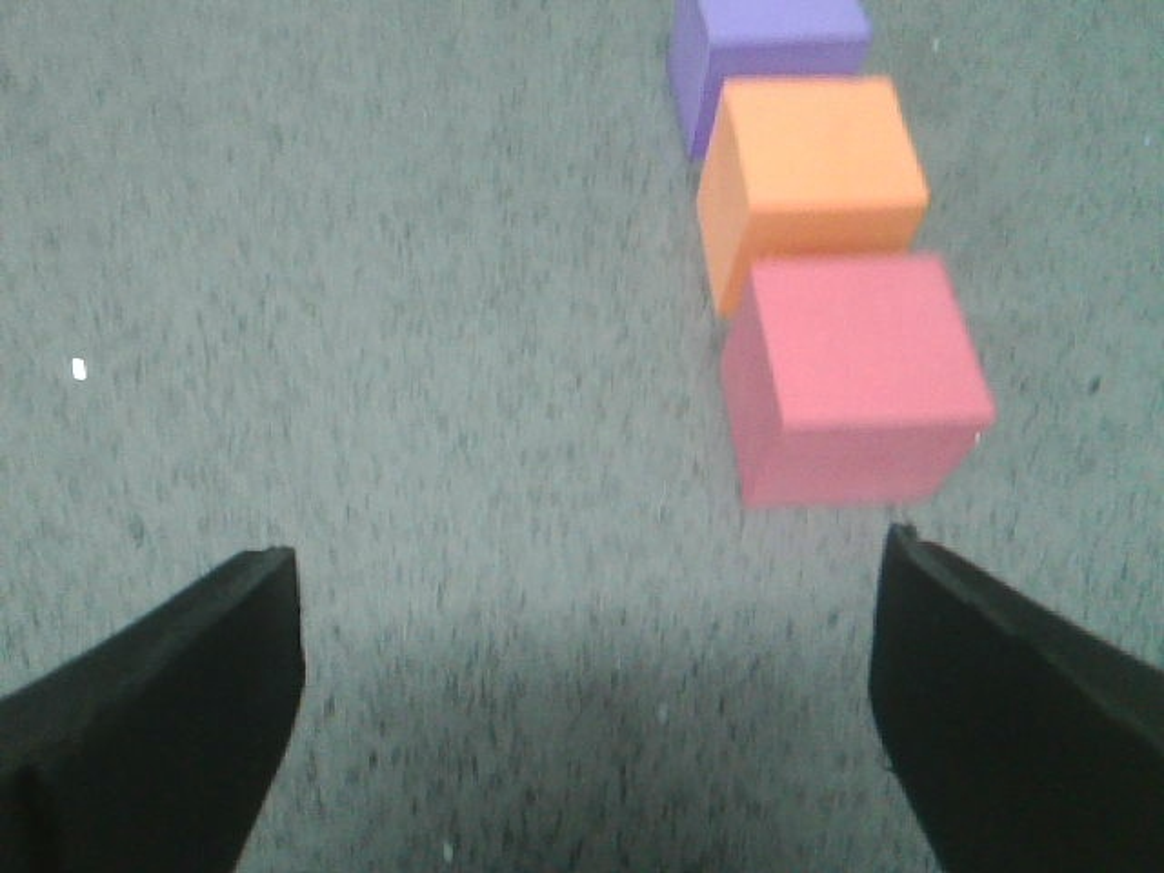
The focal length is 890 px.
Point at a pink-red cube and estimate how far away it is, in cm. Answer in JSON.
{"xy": [855, 386], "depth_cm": 24.8}
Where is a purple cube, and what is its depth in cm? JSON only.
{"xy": [721, 37], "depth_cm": 32.3}
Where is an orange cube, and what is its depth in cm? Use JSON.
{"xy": [810, 171], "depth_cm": 28.6}
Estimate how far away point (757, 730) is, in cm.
25.4
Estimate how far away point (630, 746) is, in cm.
25.0
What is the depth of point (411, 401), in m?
0.307
